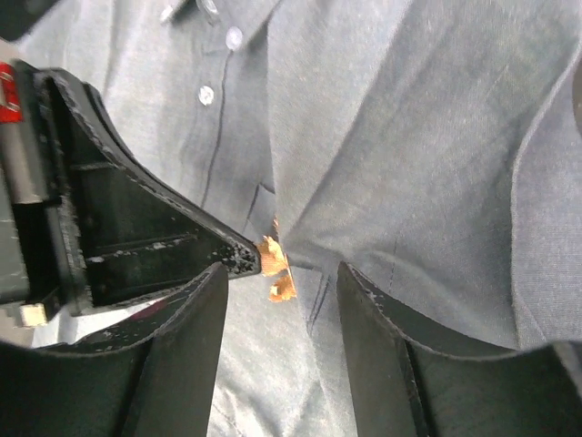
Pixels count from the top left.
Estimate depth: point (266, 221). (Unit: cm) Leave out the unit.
21.3
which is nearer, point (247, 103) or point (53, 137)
point (53, 137)
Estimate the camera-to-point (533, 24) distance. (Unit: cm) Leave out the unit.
13.1
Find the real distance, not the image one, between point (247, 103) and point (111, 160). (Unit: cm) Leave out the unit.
10.2
